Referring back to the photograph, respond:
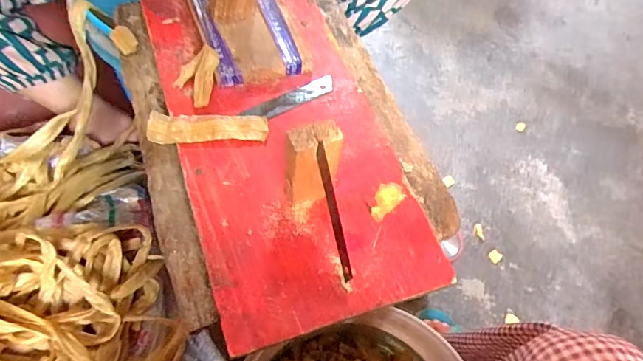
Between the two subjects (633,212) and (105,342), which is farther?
(633,212)

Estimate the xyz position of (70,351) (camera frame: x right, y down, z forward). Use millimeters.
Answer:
(-346, 235, 613)

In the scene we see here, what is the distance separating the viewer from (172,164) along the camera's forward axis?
14.25 inches

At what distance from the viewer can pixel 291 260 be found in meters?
0.317

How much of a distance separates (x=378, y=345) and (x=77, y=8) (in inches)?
22.97

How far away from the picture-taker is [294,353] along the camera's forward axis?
569mm

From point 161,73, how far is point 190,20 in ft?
0.250

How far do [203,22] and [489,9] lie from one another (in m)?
1.022

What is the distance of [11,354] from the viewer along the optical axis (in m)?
0.600

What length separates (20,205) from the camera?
0.661m

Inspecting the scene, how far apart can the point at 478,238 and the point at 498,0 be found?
74.8 centimetres

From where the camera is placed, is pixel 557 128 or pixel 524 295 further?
pixel 557 128

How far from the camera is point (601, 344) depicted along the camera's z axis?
0.316m

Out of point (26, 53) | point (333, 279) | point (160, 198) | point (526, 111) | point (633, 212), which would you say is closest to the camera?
point (333, 279)

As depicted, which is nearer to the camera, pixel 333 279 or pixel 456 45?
pixel 333 279

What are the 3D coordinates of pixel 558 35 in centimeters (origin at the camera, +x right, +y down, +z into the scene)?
(62.7, -38.5, 117.4)

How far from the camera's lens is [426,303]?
0.759m

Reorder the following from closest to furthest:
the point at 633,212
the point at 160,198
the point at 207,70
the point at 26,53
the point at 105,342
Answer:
the point at 160,198 → the point at 207,70 → the point at 105,342 → the point at 26,53 → the point at 633,212

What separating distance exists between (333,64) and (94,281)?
0.471m

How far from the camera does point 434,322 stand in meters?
0.740

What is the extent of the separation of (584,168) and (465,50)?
1.313 feet

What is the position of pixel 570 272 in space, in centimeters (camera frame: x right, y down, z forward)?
(46.5, 17.1, 82.6)

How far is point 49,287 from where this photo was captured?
0.598m
